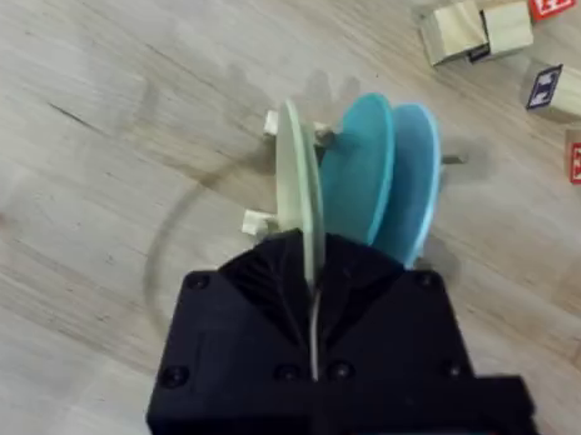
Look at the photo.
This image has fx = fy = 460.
distance camera the paler blue plate at pixel (415, 180)
Give it in centimetres. Tell me briefly.
=> 22 cm, roughly.
Depth of the table at pixel (51, 191) from the viewer, in centimetres? Tell me briefly.
=> Depth: 31 cm.
How far from the camera would you say the spot at (526, 30) is, in centimetres? Tell me briefly.
=> Its depth is about 29 cm.
